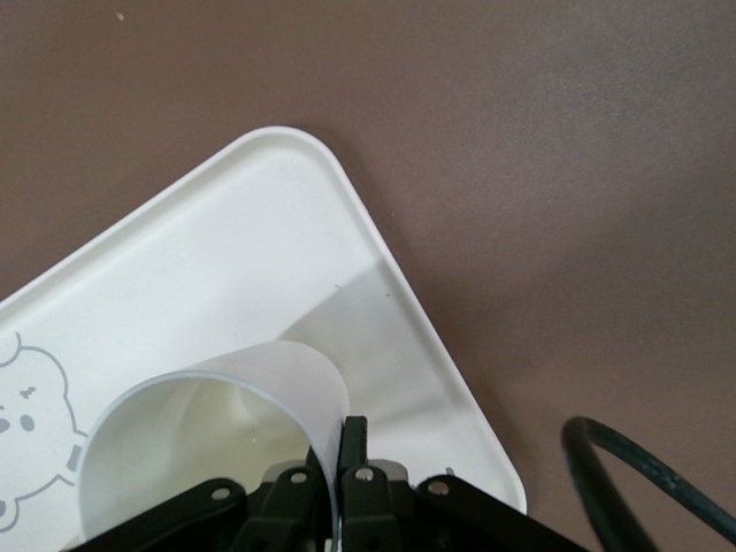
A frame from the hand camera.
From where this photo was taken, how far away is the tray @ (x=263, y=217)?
Estimated at 8.3 in.
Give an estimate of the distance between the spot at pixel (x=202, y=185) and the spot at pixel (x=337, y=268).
Straight line: 3.0 in.
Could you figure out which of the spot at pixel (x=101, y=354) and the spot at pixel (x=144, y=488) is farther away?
The spot at pixel (x=101, y=354) is the farther one.
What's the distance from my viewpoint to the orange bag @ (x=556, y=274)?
No orange bag in view, so I can't say.
